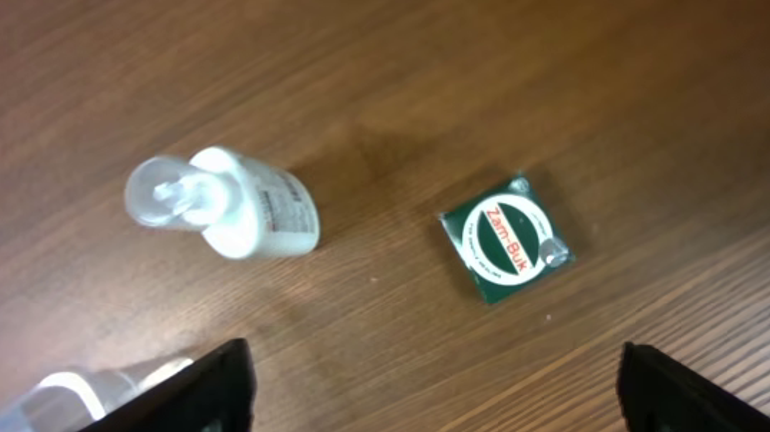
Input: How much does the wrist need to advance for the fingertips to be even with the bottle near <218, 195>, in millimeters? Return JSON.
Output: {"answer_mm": 124}
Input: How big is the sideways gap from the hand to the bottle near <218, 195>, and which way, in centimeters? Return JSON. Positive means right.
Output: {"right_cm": -10.8}
